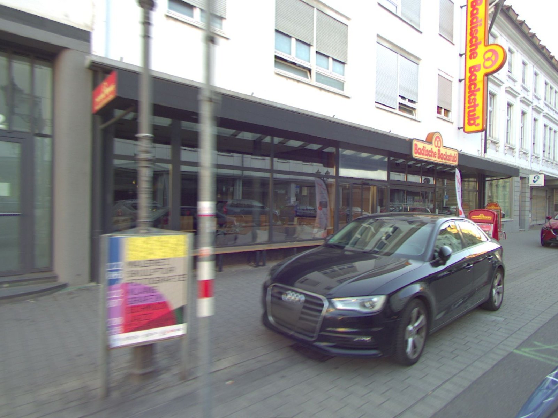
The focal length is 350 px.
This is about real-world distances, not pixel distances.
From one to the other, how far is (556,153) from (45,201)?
32.0 meters

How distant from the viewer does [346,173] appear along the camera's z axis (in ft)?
34.1

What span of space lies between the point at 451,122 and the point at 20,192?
14.9 meters

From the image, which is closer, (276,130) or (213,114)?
(213,114)

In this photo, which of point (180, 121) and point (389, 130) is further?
point (389, 130)

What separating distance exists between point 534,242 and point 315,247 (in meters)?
14.2

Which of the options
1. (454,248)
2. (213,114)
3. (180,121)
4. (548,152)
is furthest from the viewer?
(548,152)

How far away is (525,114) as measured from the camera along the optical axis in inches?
853

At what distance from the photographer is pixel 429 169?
14.4m

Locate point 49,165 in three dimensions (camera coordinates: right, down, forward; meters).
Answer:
(-3.99, -0.73, 6.03)

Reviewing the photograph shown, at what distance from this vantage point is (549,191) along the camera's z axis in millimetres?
31704

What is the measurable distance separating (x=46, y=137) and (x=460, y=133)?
1532cm

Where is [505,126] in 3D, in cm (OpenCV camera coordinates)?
(1228, -431, 1873)

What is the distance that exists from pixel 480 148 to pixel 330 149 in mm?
10487

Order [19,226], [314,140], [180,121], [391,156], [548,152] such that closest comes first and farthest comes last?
[19,226], [180,121], [314,140], [391,156], [548,152]

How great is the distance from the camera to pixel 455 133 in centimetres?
1494

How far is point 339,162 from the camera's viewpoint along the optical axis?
1005 centimetres

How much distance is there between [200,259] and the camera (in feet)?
24.5

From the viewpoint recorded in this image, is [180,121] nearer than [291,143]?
Yes

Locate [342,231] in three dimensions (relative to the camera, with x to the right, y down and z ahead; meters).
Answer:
(0.91, 0.31, 4.94)

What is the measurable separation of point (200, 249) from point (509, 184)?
2033 cm

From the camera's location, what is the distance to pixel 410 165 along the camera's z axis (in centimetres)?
1526

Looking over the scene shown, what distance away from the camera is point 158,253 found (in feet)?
21.3
